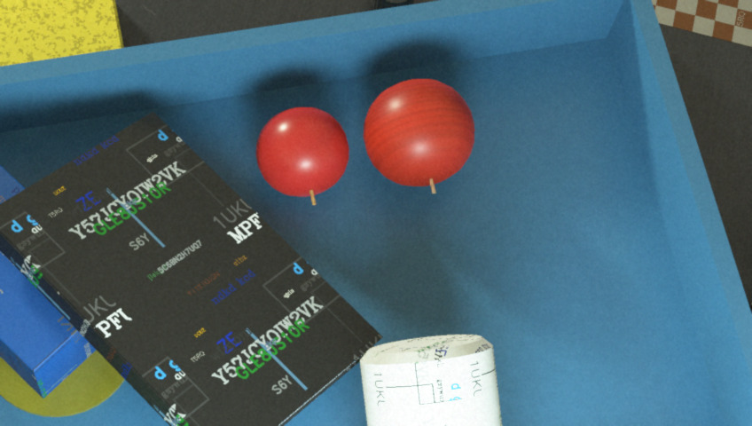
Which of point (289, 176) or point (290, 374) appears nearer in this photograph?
point (290, 374)

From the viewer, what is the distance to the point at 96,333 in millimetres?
989

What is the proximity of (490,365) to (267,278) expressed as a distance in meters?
0.164

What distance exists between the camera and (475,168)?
3.813ft

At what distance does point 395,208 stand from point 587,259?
14.1cm

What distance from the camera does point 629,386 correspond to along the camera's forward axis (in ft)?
3.643

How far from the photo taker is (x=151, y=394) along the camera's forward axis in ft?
3.223

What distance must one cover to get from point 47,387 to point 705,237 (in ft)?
1.469

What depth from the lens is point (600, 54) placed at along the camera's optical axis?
120.7cm

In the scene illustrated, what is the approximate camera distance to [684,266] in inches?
44.55

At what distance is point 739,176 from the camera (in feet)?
3.881

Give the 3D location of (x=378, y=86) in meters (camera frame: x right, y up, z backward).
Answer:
(0.002, 0.093, -1.180)

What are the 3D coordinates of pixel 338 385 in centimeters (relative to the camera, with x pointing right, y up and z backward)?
(-2.6, -11.7, -109.1)

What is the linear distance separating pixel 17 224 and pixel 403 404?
0.268 meters

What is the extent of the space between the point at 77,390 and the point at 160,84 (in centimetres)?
21.9

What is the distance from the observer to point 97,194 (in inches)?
41.22

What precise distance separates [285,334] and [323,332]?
2.6 cm

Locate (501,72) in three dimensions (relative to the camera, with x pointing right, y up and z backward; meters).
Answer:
(0.093, 0.104, -1.194)

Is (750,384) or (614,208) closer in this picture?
(750,384)

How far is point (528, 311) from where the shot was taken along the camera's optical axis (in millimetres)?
1124
